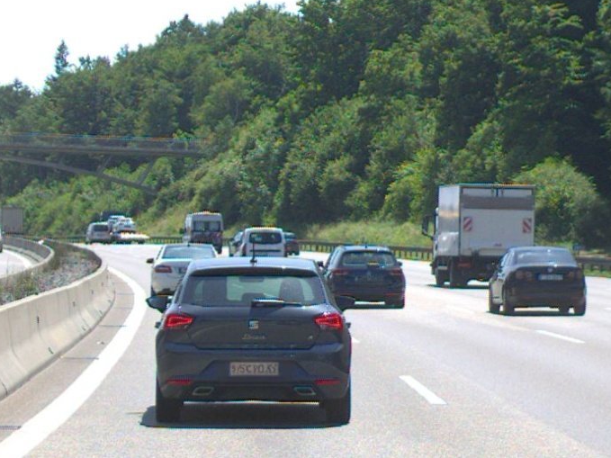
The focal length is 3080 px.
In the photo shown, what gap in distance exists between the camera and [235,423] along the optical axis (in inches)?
1056

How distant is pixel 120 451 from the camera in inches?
908

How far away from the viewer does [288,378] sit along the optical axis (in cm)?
2475

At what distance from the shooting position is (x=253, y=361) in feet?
81.1

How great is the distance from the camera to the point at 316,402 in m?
24.9
